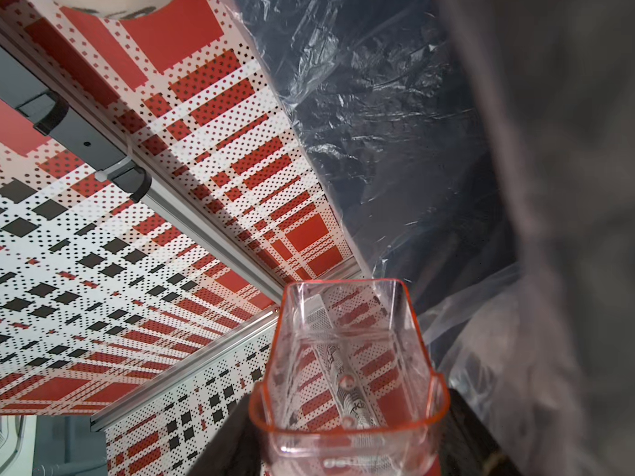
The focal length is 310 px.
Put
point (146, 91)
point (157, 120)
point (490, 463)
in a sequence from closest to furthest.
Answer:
point (490, 463)
point (146, 91)
point (157, 120)

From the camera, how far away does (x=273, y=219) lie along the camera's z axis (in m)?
0.520

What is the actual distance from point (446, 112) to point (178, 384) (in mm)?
775

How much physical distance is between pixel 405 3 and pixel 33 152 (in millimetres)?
349

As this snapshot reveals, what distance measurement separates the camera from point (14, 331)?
0.451 metres

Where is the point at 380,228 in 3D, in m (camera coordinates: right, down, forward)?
(0.045, -0.006, 0.211)

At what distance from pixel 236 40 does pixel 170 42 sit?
6.1 cm

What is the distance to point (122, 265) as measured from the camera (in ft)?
1.474

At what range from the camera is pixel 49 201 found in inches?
13.79

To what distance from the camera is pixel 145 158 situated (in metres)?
0.346

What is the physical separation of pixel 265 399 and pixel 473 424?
0.058m

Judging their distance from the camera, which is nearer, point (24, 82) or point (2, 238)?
point (24, 82)

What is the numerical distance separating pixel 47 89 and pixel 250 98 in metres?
0.179

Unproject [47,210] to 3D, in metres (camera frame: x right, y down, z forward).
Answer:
(-0.284, -0.027, 0.356)

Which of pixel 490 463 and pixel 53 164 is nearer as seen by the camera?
pixel 490 463

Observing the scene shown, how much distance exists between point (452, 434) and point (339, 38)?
0.649 feet

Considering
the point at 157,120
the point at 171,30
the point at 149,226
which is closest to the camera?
the point at 171,30

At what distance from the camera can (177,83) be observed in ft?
1.080

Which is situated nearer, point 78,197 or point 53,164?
point 53,164

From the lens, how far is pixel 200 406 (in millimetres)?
695

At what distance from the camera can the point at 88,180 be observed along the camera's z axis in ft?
1.153

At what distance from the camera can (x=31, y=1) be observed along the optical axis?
0.252 meters

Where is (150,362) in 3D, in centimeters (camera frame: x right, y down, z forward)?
(-33.8, 24.0, 66.5)
